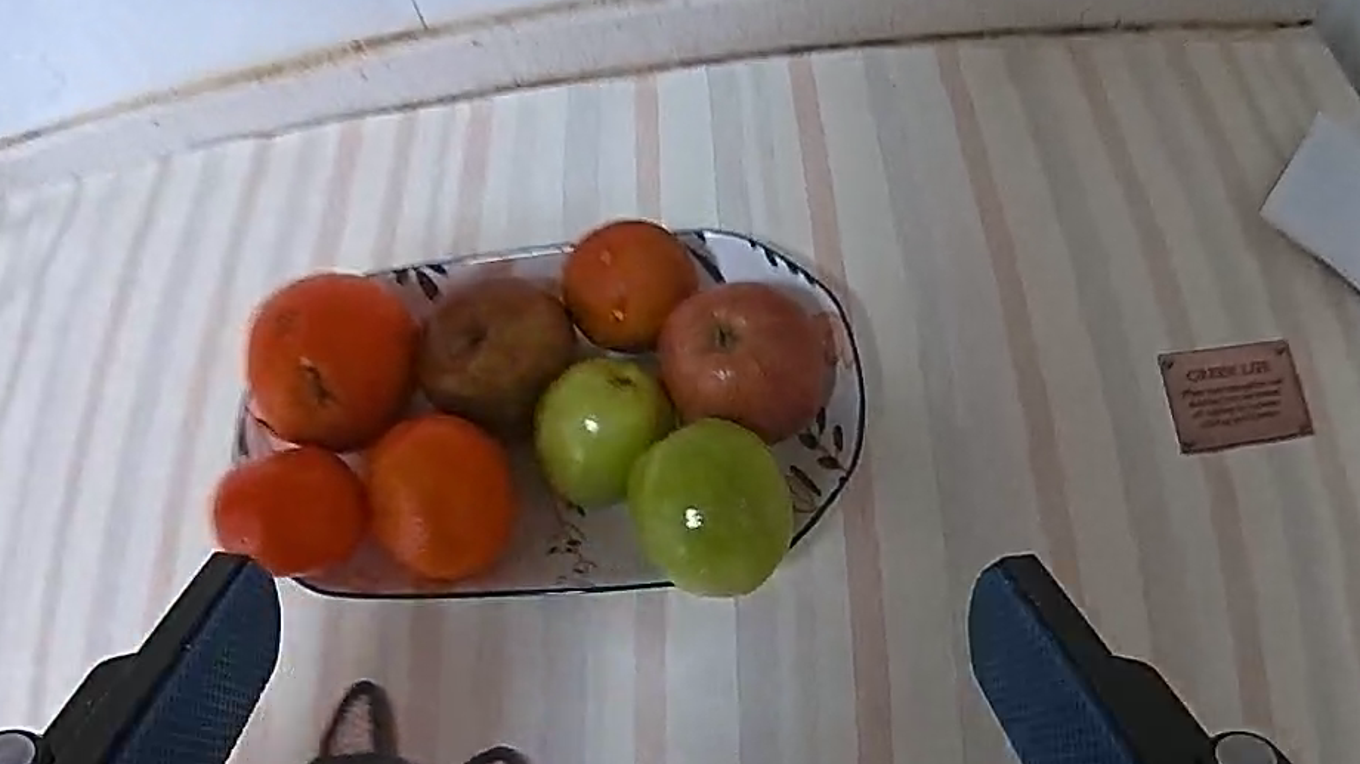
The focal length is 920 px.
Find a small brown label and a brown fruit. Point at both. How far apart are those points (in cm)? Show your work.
Small brown label: at (1238, 395), depth ≈ 33.8 cm
Brown fruit: at (495, 353), depth ≈ 34.8 cm
Offset across the image ≈ 32.1 cm
Depth offset = 34.8 - 33.8 = 1.0 cm
Total distance = sqrt(offset across the image^2 + depth offset^2) = sqrt(32.1^2 + 1.0^2) = 32.1 cm
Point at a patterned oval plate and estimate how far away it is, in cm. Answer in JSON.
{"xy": [843, 405], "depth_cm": 35.1}
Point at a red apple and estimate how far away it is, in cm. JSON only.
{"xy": [747, 361], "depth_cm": 32.0}
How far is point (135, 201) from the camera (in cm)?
53.2
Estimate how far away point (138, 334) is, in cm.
47.4
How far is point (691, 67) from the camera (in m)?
0.493
